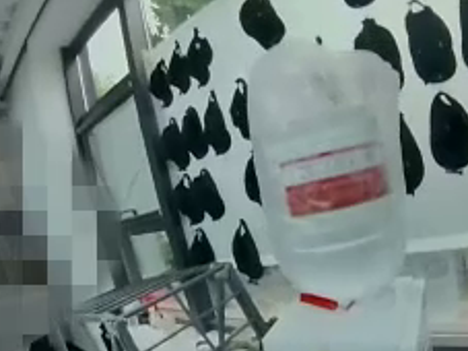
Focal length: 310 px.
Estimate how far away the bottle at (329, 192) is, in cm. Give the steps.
Physical size ≈ 44.8 cm
Opposite edges: (320, 46), (336, 302)
Size in the image = √((336 - 320)² + (302 - 46)²) = 256 px
Distance from the camera = focal length · physical size / size in the image = 310 · 44.8 / 256 = 54.2 cm
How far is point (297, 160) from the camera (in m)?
0.52
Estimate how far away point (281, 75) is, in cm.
49.7
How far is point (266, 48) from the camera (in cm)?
116.1
